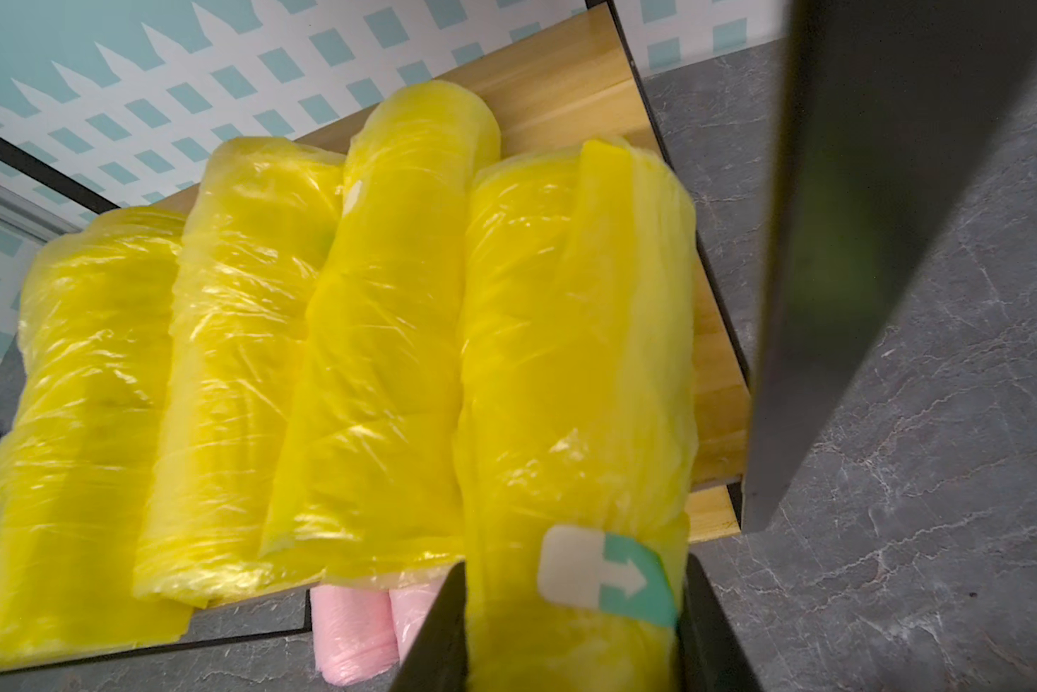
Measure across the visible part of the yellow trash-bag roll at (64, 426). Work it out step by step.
True span ≈ 12.1 cm
Edges: (60, 238), (70, 658)
Span in the image = √((70 − 60)² + (658 − 238)²) = 420 px
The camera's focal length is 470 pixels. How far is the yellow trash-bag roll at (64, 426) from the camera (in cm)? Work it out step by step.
Distance from the camera = focal length × true span / span in the image = 470 × 12.1 / 420 = 13.5 cm
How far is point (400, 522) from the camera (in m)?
0.106
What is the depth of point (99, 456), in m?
0.138
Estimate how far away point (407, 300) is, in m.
0.122
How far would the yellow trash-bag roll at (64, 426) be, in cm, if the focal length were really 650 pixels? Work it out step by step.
Distance from the camera = focal length × true span / span in the image = 650 × 12.1 / 420 = 18.7 cm
